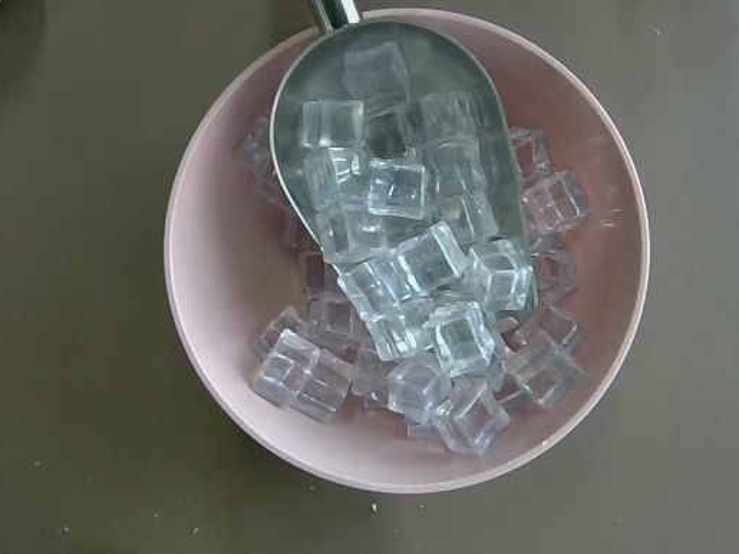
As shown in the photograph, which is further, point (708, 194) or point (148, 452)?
point (148, 452)

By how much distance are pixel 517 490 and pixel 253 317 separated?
16.7 centimetres

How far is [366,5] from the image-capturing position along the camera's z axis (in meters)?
0.380

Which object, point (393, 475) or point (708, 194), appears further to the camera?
point (708, 194)

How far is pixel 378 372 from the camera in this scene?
0.304m

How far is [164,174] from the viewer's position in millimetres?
385

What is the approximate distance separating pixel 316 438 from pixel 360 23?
176mm

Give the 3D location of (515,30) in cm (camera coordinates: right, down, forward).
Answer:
(8.3, -14.0, 36.9)

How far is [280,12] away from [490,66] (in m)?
0.152

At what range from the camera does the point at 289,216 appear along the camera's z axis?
0.345 metres

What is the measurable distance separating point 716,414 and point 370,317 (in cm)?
20.1

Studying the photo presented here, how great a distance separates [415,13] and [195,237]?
13.4 centimetres

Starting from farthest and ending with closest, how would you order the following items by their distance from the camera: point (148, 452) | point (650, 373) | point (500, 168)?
point (148, 452) > point (650, 373) > point (500, 168)

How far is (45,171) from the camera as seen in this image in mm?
392

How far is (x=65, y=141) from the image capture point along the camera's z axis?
39.2 cm

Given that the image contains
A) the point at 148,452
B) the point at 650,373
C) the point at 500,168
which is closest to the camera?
the point at 500,168

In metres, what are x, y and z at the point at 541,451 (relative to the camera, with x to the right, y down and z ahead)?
(0.068, 0.069, 0.262)

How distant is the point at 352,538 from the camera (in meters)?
0.364

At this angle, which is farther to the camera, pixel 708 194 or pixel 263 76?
pixel 708 194

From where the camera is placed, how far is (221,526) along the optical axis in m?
0.371

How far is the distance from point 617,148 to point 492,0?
0.152m

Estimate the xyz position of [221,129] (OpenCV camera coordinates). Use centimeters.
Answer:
(-6.4, -6.4, 29.0)

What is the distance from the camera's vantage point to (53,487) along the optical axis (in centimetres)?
38.2
